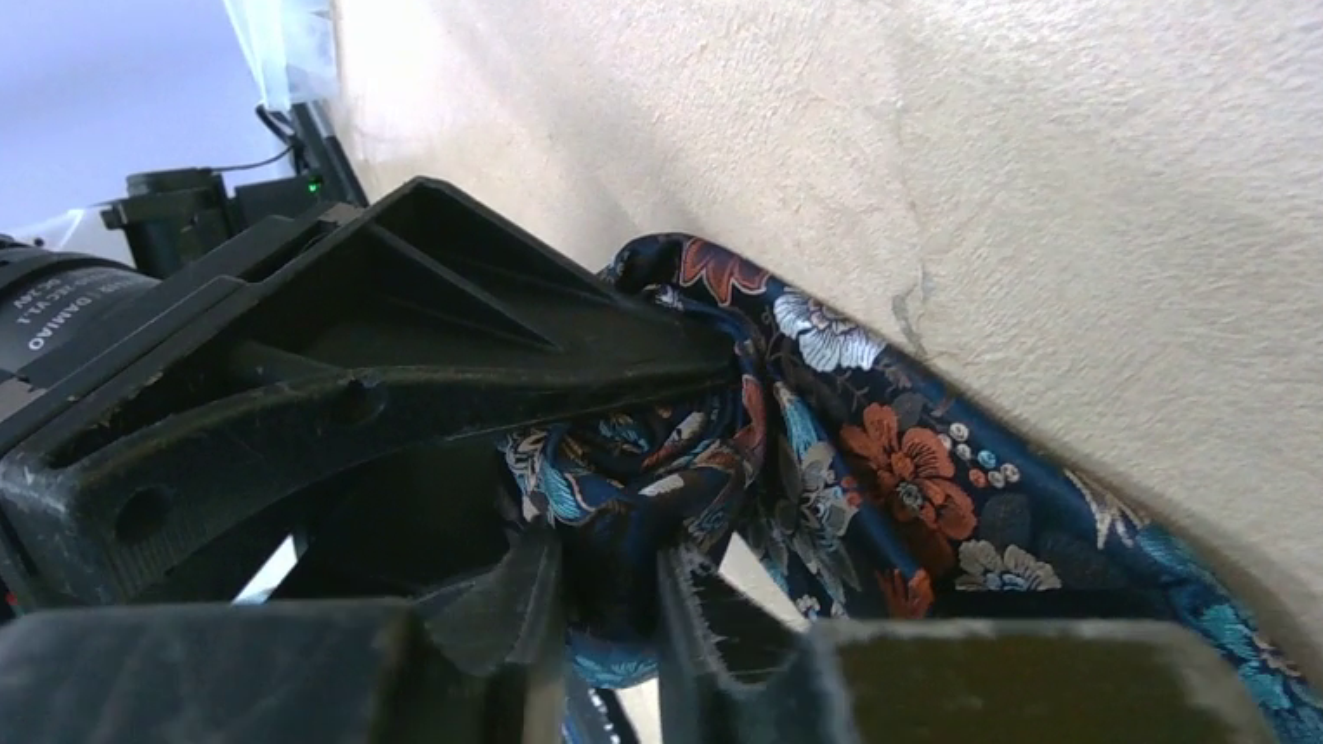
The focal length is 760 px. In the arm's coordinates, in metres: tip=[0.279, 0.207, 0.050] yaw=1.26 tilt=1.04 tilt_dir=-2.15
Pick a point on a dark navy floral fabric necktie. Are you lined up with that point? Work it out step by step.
Dark navy floral fabric necktie: at (907, 517)
Going straight down, the gripper lands at: (748, 465)
Gap right in the picture ≈ 0.038 m
Gap up in the picture ≈ 0.013 m, after correcting for the viewing angle (in raw pixels, the point is below the landing spot)
Picture right, in the arm's axes = (cos(yaw), sin(yaw)) = (cos(1.26), sin(1.26)) = (0.306, 0.952)
Picture up, in the arm's axes = (-sin(yaw), cos(yaw)) = (-0.952, 0.306)
Move = gap right × picture right + gap up × picture up = 0.038 × (0.306, 0.952) + 0.013 × (-0.952, 0.306) = (-0.001, 0.040) m
Goal = tip + move = (0.279, 0.207) + (-0.001, 0.040) = (0.278, 0.247) m
Length of the move = √((-0.001)² + 0.040²) = 0.040 m
Lined up (within 0.02 m)? 0.040 ≥ 0.02, so no
